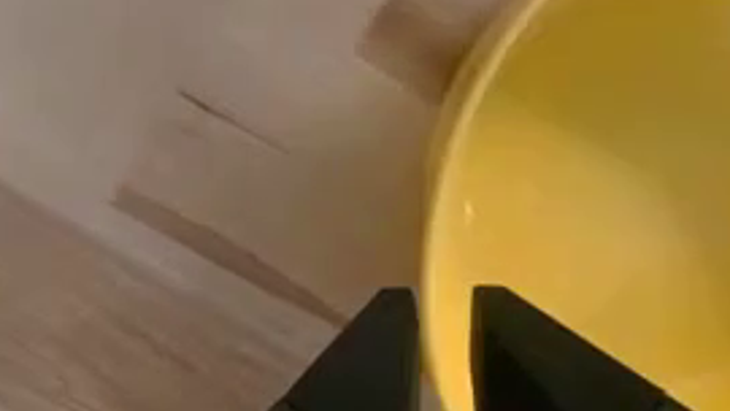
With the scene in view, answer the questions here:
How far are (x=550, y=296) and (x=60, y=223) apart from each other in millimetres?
92

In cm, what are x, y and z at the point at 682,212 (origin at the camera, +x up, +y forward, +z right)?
(-0.1, 16.9, 6.1)

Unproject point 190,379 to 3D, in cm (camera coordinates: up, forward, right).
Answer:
(-3.3, 17.0, -3.4)

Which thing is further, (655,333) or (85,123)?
(655,333)

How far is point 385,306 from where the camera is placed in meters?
0.098

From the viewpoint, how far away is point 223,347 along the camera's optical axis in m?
0.170

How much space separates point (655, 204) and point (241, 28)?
0.085 metres

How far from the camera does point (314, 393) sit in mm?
76

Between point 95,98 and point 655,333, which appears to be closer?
point 95,98

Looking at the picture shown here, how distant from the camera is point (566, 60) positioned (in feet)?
0.521

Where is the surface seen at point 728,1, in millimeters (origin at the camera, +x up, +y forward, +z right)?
(37, 158, 66)

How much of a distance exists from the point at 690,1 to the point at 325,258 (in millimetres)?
82

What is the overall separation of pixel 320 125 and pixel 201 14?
1.15 inches

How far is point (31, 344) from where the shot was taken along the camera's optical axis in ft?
0.534

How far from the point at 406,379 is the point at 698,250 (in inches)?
4.37

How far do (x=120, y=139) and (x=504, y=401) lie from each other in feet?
0.308

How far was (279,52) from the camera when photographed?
15.6 centimetres

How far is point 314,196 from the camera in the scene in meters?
0.165

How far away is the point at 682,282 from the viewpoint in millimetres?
173

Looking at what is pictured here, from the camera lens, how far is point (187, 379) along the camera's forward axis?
0.170 metres
